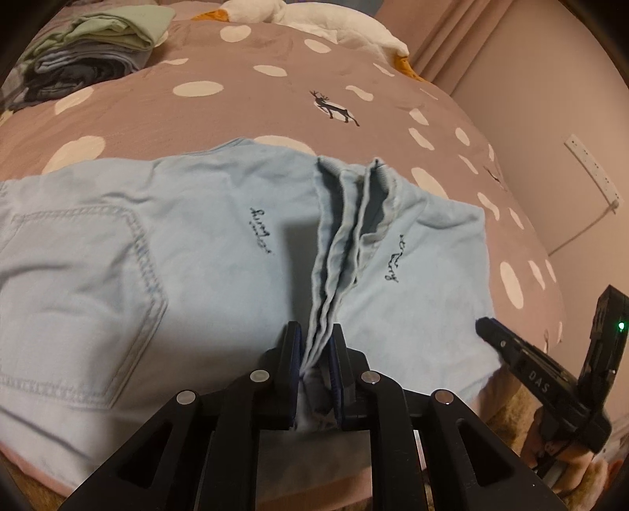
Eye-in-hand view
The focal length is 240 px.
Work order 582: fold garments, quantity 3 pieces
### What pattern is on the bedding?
Cream spots and dark deer

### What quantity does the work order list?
3 pieces

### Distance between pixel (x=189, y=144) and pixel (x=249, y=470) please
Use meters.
It's about 0.213 metres.

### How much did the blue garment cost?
Can't tell from the photo

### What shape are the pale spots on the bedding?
Oval

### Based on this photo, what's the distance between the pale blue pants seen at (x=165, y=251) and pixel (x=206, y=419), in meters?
~0.078 metres

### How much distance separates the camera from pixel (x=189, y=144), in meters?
Maybe 0.163 metres.

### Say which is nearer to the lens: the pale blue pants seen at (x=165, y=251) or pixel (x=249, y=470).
I'd say pixel (x=249, y=470).

